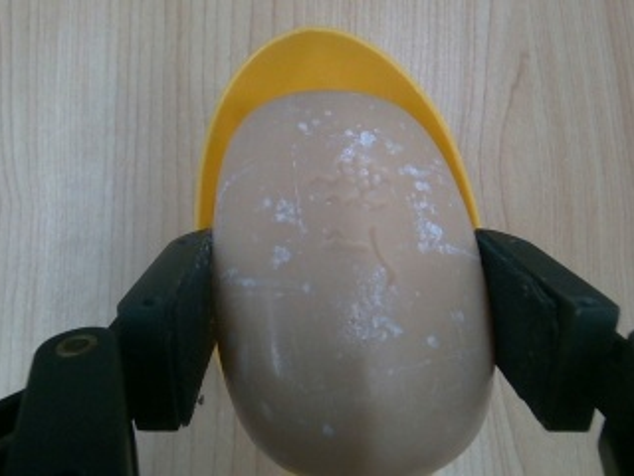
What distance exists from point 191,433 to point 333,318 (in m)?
0.115

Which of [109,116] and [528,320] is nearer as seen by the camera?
[528,320]

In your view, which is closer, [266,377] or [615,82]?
[266,377]

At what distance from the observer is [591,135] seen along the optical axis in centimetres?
18.0

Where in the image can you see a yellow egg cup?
(329, 64)

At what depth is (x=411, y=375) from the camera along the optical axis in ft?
0.240

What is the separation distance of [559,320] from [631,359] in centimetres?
1.0

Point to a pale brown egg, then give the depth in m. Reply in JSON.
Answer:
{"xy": [349, 276], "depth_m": 0.073}

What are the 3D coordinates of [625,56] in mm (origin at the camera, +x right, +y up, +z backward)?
(133, 78, -186)

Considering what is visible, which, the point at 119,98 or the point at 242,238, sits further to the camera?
the point at 119,98

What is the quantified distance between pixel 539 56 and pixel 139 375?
198mm

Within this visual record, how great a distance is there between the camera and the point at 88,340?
0.065 m

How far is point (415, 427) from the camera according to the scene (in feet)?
0.240

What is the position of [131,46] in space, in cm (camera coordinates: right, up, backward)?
(-7.7, 8.0, -17.8)

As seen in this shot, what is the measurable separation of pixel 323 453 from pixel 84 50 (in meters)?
0.184

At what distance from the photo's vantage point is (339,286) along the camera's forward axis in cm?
7.3

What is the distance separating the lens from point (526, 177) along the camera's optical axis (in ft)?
0.579

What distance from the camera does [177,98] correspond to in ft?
0.577

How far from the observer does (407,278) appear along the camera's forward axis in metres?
0.076
